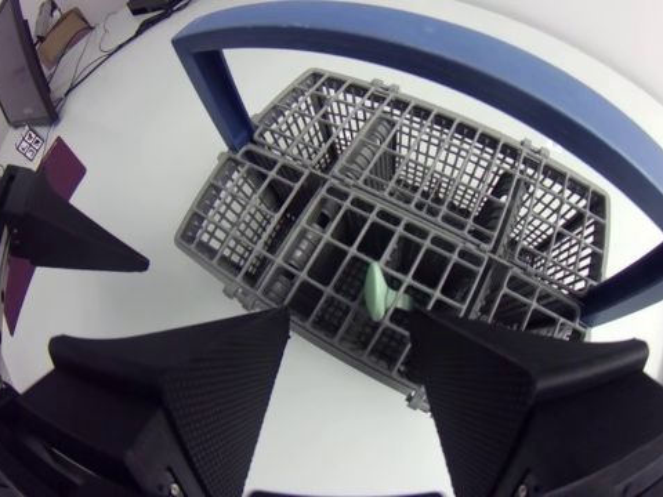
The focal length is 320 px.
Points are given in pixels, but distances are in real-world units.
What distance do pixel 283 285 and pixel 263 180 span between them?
6.2 centimetres

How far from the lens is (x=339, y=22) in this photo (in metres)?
0.06

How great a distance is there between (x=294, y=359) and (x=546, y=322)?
0.631ft

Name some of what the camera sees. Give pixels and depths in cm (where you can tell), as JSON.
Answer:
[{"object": "basket", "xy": [477, 152]}, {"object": "green handle", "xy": [376, 289], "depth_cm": 11.3}]

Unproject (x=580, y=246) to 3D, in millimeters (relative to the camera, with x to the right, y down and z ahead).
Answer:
(128, 1, 125)

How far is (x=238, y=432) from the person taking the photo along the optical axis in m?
0.07

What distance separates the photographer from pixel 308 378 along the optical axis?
0.24 metres

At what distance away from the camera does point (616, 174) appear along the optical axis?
4.6cm

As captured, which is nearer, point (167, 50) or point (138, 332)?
point (138, 332)

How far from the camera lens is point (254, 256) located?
6.04 inches

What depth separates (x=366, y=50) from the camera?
61mm

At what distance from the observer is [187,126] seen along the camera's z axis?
14.30 inches

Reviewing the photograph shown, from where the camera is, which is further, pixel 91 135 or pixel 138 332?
pixel 91 135

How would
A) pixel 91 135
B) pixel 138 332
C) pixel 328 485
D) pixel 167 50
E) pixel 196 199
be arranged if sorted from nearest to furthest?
pixel 196 199
pixel 328 485
pixel 138 332
pixel 91 135
pixel 167 50

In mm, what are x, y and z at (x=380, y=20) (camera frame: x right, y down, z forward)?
(10, -53, 58)

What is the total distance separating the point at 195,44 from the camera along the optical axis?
92 millimetres

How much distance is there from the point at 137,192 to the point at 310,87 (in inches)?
11.01

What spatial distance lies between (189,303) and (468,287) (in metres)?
0.25
